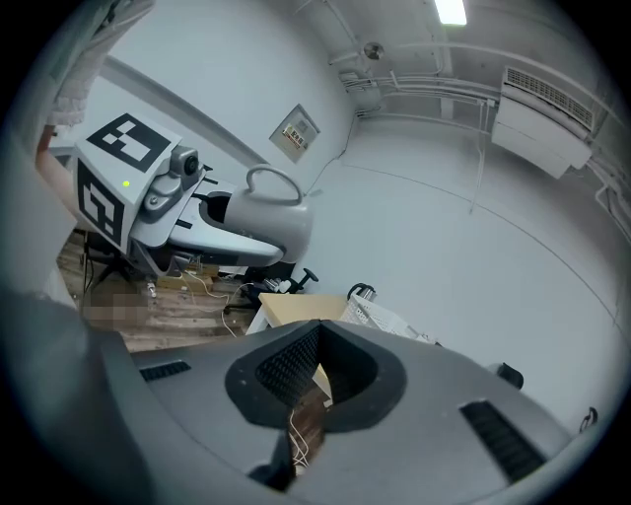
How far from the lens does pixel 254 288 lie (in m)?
1.078

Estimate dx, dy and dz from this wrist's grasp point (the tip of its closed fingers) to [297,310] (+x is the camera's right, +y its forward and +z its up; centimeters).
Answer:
(-8.0, 51.0, -21.2)

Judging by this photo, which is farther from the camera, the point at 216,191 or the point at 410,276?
the point at 410,276

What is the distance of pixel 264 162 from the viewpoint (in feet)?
4.480

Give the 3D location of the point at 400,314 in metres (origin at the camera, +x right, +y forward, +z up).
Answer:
(0.683, 1.069, -0.531)

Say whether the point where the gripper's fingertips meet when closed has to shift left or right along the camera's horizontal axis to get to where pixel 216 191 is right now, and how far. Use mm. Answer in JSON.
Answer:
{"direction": "left", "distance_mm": 97}

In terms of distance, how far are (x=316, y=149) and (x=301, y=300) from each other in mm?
1768

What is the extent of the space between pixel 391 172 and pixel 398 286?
3.957 ft

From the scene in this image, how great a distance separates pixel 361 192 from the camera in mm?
1575

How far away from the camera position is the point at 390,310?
1.117 m

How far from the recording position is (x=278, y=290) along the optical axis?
127.0cm

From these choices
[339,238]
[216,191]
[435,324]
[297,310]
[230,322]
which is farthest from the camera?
[339,238]

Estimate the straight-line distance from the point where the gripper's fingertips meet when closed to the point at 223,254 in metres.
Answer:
0.086

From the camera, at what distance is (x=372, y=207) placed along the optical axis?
1461 mm

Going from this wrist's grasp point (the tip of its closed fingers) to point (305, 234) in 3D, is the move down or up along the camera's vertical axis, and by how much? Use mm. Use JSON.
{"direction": "up", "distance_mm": 69}

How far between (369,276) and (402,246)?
1.331ft

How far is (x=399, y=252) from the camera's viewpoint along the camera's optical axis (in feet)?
3.967

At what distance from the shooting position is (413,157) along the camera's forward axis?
51.64 inches

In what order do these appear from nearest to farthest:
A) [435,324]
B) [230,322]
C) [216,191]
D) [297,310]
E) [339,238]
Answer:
1. [216,191]
2. [297,310]
3. [435,324]
4. [230,322]
5. [339,238]

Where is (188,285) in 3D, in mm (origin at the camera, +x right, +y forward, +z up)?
(-1143, 1065, -323)

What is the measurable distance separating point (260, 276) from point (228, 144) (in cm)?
124.1

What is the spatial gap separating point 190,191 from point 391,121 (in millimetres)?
2469

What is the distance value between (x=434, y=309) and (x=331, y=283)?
0.946 m

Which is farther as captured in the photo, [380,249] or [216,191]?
[380,249]

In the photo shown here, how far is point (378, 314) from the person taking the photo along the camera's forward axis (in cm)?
60.8

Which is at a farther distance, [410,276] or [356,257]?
[356,257]

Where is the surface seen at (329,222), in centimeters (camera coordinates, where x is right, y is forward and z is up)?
(14.5, 169.3, 31.0)
